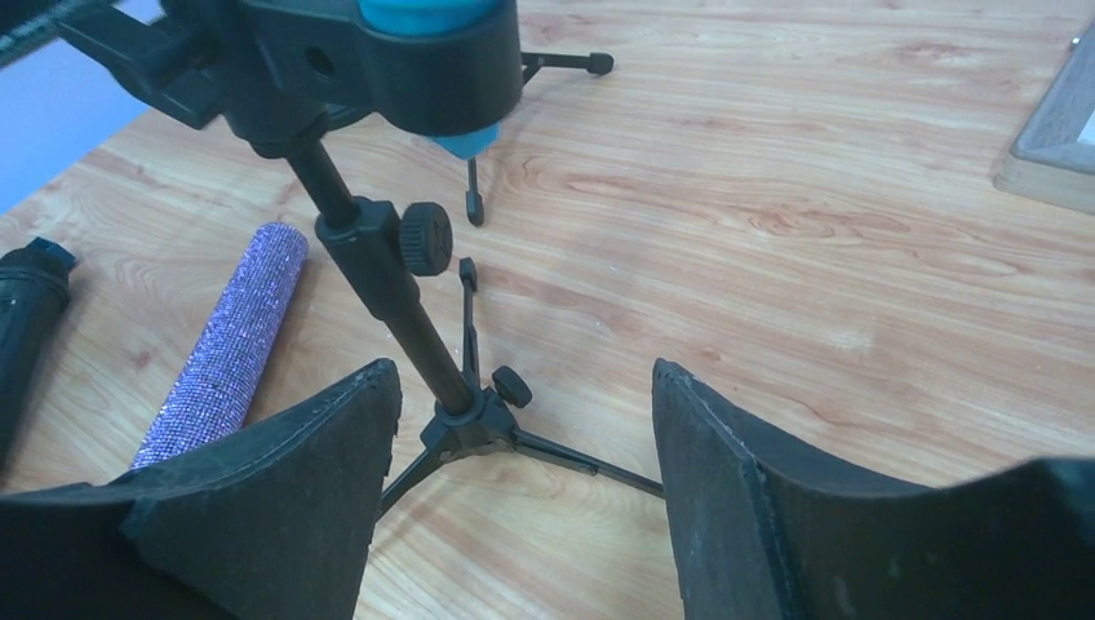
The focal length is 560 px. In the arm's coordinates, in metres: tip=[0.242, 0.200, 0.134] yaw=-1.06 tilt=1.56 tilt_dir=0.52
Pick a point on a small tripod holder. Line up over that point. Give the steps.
Small tripod holder: pixel (252, 61)
Where the gripper would land: (595, 524)
Offset right in the image ~ -0.036 m
Offset up in the image ~ 0.030 m
Image right, in the arm's axes = (cos(yaw), sin(yaw)) = (cos(-1.06), sin(-1.06)) = (0.489, -0.872)
Image up, in the arm's axes = (-sin(yaw), cos(yaw)) = (0.872, 0.489)
Move = offset right * image right + offset up * image up = -0.036 * (0.489, -0.872) + 0.030 * (0.872, 0.489) = (0.009, 0.046) m
New position = tip + move = (0.242, 0.200) + (0.009, 0.046) = (0.251, 0.246) m
Length of the move = sqrt(0.009**2 + 0.046**2) = 0.047 m
Lined up already (within 0.02 m)? 0.047 >= 0.02, so no
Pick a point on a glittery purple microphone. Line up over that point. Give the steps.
Glittery purple microphone: pixel (203, 412)
Where the gripper would land: (595, 524)
Offset right in the image ~ -0.199 m
Offset up in the image ~ 0.059 m
Image right, in the arm's axes = (cos(yaw), sin(yaw)) = (cos(-1.06), sin(-1.06)) = (0.489, -0.872)
Image up, in the arm's axes = (-sin(yaw), cos(yaw)) = (0.872, 0.489)
Move = offset right * image right + offset up * image up = -0.199 * (0.489, -0.872) + 0.059 * (0.872, 0.489) = (-0.046, 0.202) m
New position = tip + move = (0.242, 0.200) + (-0.046, 0.202) = (0.196, 0.402) m
Length of the move = sqrt((-0.046)**2 + 0.202**2) = 0.207 m
Lined up already (within 0.02 m)? 0.207 >= 0.02, so no
